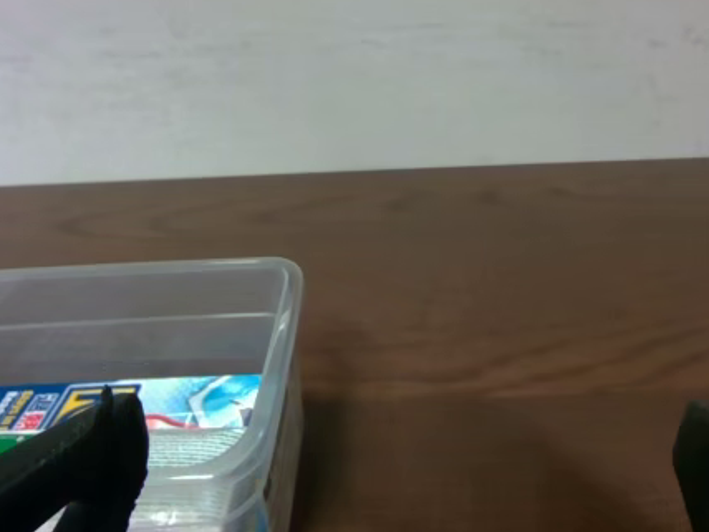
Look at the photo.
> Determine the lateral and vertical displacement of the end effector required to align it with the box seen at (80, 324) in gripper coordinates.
180 mm to the left, then 89 mm down
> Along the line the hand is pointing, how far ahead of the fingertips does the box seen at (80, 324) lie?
~174 mm
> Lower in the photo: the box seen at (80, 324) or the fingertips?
the fingertips
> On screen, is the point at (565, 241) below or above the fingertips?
above
